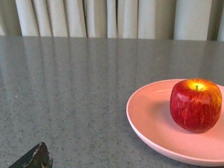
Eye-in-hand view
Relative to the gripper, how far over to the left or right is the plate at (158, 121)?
Taken left-right from the claw, the plate at (158, 121) is located 3.8 cm right.
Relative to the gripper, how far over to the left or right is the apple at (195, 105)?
Seen from the wrist camera, the apple at (195, 105) is offset from the fingertips by 7.7 cm right.
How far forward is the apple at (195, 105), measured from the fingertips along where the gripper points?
The approach-axis offset between the TCP and the apple at (195, 105) is 18.4 cm.
